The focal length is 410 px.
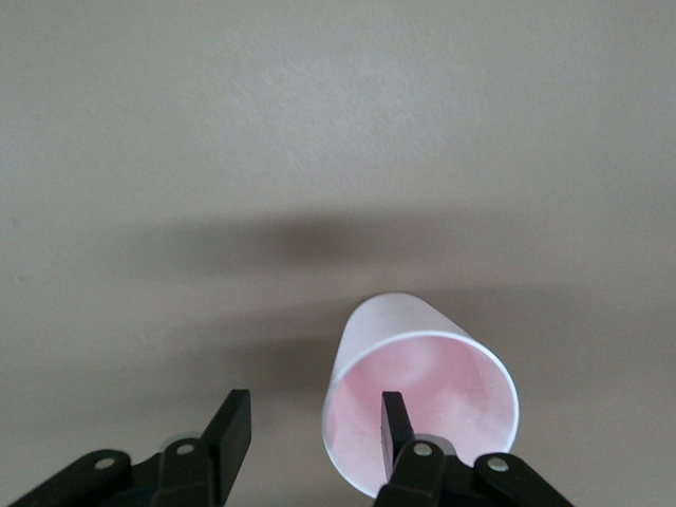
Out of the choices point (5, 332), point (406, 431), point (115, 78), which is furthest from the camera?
point (5, 332)

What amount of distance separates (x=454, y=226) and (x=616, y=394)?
0.484ft

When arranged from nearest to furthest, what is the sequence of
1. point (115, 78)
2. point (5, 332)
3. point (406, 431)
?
point (406, 431), point (115, 78), point (5, 332)

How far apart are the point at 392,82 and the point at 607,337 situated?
0.191 m

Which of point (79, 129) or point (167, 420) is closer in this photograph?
point (79, 129)

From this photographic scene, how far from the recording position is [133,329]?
0.749 ft

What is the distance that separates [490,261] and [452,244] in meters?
0.024

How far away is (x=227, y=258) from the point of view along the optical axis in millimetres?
222

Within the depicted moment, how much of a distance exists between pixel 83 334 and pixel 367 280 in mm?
162

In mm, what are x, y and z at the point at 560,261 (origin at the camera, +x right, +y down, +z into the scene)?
(123, 2, 229)

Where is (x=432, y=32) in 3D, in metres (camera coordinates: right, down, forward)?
(0.045, -0.113, 0.202)

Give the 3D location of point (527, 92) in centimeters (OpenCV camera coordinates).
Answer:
(9.6, -8.6, 21.0)

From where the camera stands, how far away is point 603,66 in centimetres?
20.8

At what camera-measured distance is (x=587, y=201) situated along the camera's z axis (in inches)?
8.75

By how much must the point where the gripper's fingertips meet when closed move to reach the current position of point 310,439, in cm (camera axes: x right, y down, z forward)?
(-0.9, 4.7, 8.2)

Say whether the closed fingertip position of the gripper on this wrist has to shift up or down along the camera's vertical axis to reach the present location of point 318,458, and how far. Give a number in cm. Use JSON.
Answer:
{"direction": "down", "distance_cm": 6.0}

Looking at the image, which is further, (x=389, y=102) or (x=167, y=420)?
(x=167, y=420)

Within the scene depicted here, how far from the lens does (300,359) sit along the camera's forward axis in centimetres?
23.5

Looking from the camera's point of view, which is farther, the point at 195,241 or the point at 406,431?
the point at 195,241

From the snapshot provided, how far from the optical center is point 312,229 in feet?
0.723

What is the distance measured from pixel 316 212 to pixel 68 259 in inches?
5.37

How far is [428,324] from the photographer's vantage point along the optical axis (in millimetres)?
165

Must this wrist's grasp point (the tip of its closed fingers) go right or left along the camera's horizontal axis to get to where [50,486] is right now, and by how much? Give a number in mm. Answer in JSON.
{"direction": "left", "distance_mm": 59}

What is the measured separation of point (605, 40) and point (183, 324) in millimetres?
268

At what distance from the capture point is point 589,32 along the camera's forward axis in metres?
0.205

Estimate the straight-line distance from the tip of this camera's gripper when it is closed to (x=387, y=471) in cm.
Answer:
3.9

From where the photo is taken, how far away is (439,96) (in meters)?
0.209
